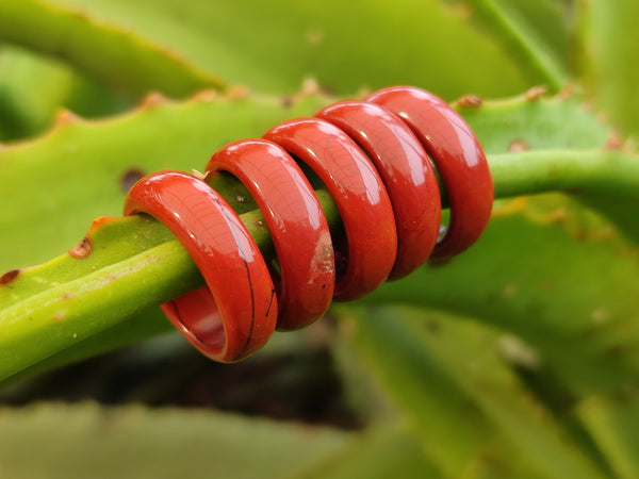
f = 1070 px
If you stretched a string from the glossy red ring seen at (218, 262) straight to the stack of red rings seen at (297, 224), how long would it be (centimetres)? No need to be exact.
1
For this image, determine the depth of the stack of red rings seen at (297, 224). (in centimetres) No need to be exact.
12
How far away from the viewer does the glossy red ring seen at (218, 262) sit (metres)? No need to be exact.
0.12
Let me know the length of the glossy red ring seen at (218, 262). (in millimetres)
23
